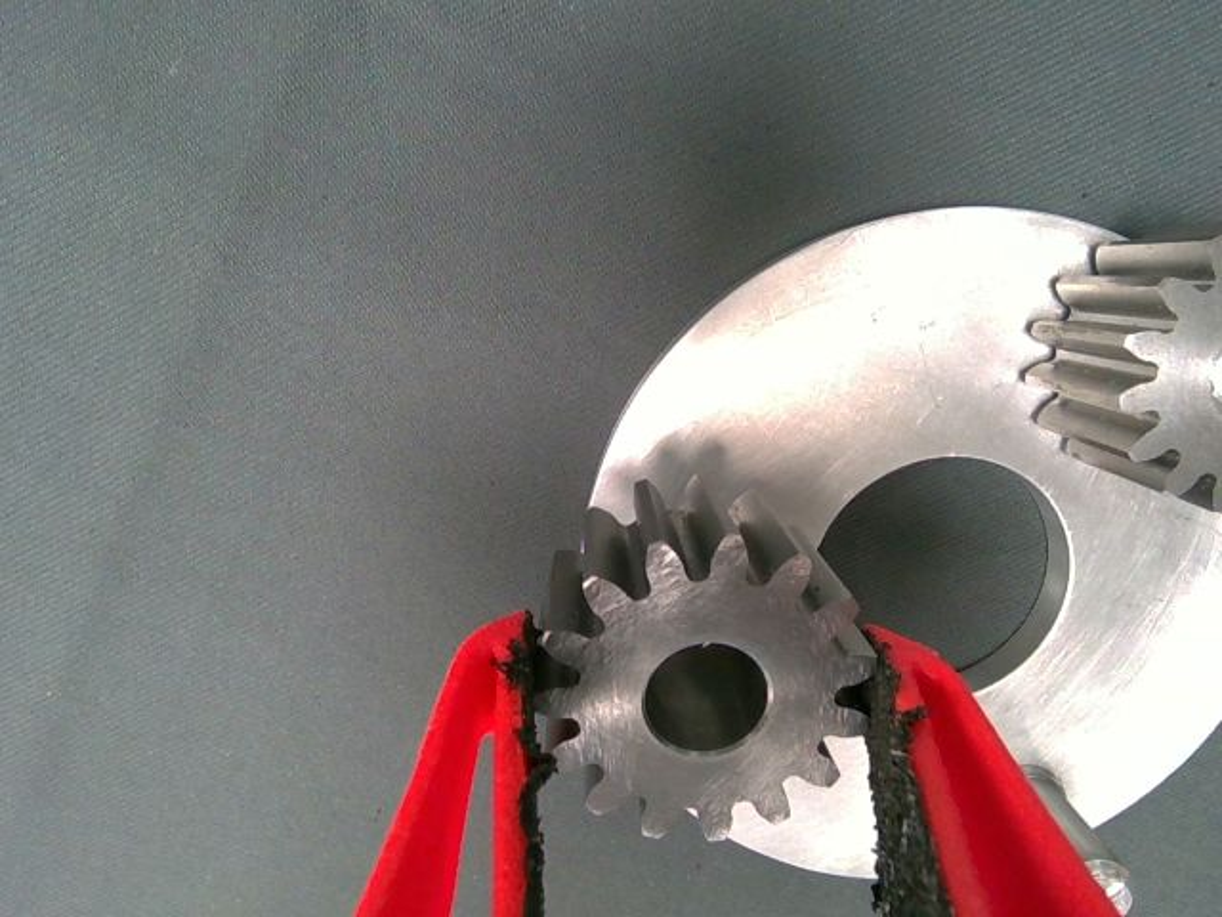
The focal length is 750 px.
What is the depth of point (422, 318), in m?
0.13
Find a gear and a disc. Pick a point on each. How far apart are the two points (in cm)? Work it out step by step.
Gear: at (1146, 365), depth ≈ 10.7 cm
Disc: at (860, 383), depth ≈ 13.1 cm
Offset in the image plane ≈ 3.4 cm
Depth offset = 13.1 - 10.7 = 2.4 cm
Total distance = √(offset in the image plane² + depth offset²) = √(3.4² + 2.4²) = 4.2 cm
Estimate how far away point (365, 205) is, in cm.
12.8
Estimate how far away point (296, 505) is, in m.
0.14
